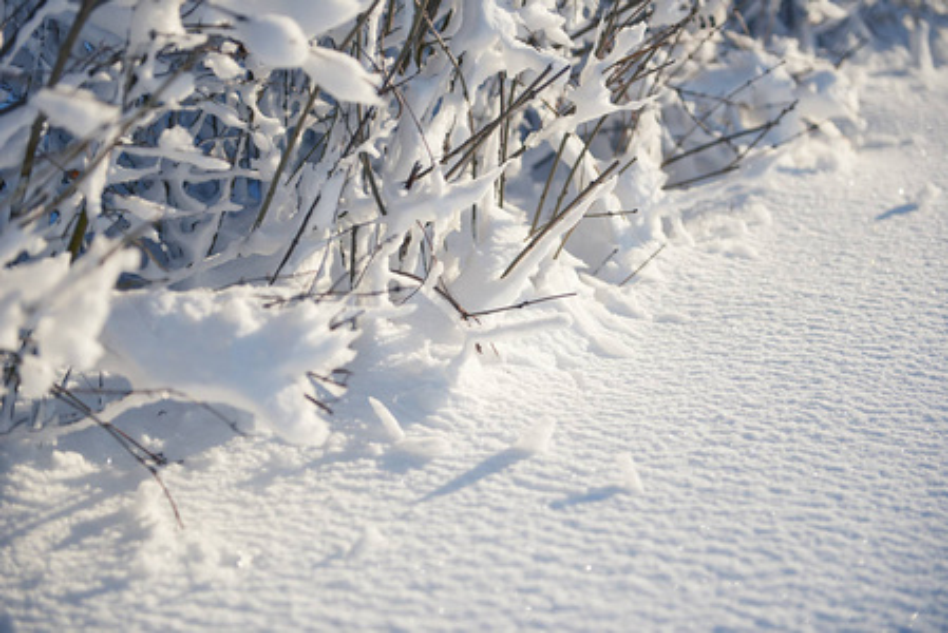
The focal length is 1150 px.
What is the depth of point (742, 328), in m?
1.55
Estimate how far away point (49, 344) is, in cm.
94.4
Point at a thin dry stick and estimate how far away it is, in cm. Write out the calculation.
Position in the image: (125, 446)
Opposite edges: (55, 385), (182, 522)
Apparent size = sqrt((182 - 55)^2 + (522 - 385)^2) = 187 px
Real size: about 20.0 cm
Depth = focal length * real size / apparent size = 1150 * 20.0 / 187 = 123.0 cm
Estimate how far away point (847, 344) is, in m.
1.48
